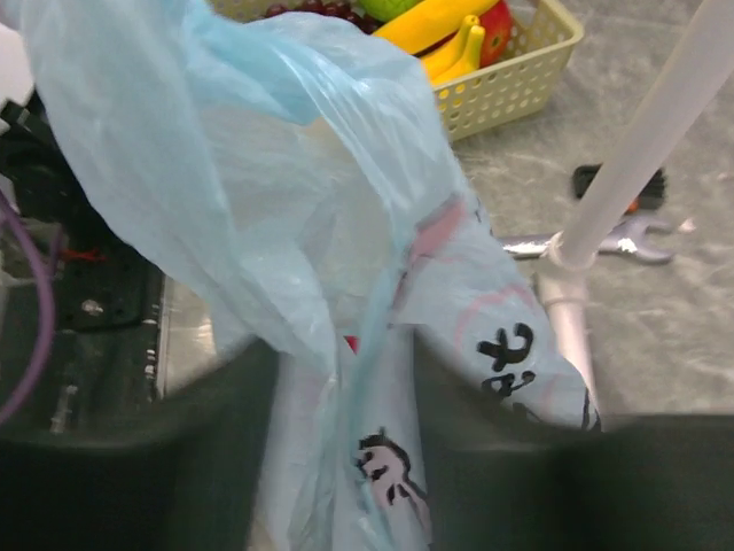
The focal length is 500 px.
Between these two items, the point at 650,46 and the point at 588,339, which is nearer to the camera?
the point at 588,339

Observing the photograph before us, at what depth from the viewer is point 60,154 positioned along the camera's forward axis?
0.305m

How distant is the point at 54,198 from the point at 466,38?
1.112ft

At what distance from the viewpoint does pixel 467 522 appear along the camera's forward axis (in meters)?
0.072

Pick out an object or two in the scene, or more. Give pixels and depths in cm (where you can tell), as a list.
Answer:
- red fruit (496, 28): 44.8 cm
- bananas (432, 25): 42.6 cm
- yellow basket (514, 75): 41.1 cm
- wrench (627, 235): 40.8 cm
- printed bag (246, 172)

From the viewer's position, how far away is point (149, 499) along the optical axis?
62 millimetres

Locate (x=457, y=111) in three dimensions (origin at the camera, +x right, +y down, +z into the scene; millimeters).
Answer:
(76, -139, 423)

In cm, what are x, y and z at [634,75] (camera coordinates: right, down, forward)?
(27.0, -20.2, 50.0)

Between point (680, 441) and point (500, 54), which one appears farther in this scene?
point (500, 54)

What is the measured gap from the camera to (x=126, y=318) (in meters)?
0.383

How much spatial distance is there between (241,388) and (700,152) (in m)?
0.498

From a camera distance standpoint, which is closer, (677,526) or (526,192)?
(677,526)

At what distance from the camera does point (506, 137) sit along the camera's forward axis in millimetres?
468

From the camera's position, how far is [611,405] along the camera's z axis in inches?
13.78

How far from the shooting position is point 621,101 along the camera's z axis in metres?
0.484

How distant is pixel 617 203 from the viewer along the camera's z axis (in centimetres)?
28.8

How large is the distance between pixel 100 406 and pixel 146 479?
1.147 feet

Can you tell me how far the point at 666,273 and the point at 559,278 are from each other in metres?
0.107
